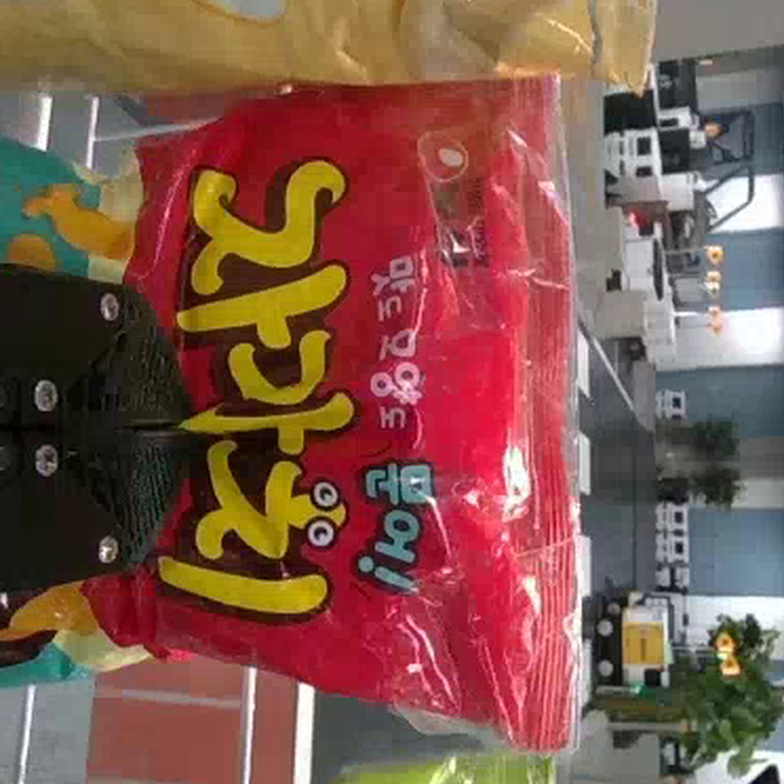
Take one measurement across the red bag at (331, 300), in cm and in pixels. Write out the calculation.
Real size ≈ 13.6 cm
Edge pixels: (331, 89), (331, 690)
Size in pixels = 690 - 89 = 601 px
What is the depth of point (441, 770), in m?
0.20
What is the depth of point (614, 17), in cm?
18.3
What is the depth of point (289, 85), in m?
0.20
